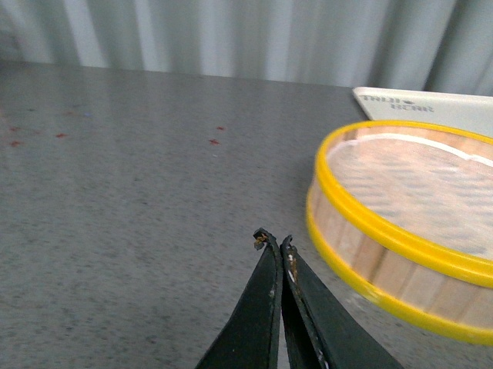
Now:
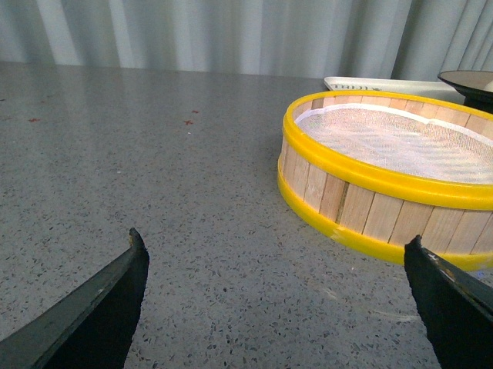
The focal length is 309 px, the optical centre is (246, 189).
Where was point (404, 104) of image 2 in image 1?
[443, 136]
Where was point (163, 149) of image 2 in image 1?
[189, 175]
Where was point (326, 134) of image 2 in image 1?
[358, 169]
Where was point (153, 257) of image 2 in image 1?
[182, 313]
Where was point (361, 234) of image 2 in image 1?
[398, 300]
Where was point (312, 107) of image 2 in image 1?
[345, 139]
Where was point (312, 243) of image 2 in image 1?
[343, 301]
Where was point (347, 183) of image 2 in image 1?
[386, 249]
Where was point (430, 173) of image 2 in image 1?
[471, 224]
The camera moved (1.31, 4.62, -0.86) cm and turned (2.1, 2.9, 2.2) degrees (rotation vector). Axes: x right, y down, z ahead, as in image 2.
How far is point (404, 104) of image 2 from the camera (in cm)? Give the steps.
In image 1: (443, 136)
Lens distortion: small
Corrected for the turn = (443, 136) rotated by (-2.1, -2.9, -2.2) degrees = (419, 142)
Disparity in y = 142 - 104 = 38 px
Pixels from centre = 142 - 189 = -47 px
Depth = (focal length * move down - pixels from centre * move ahead) / disparity = (309 * 4.62 - (-47) * (-0.86)) / 38 = (1427.58 - 40.42) / 38 = 1387.16 / 38 = 36.5 cm
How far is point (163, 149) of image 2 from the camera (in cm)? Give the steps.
In image 1: (189, 175)
Lens distortion: small
Corrected for the turn = (189, 175) rotated by (-2.1, -2.9, -2.2) degrees = (172, 189)
Disparity in y = 189 - 149 = 40 px
Pixels from centre = 189 - 189 = 0 px
Depth = (focal length * move down - pixels from centre * move ahead) / disparity = (309 * 4.62 - 0 * (-0.86)) / 40 = (1427.58 - 0) / 40 = 1427.58 / 40 = 35.7 cm
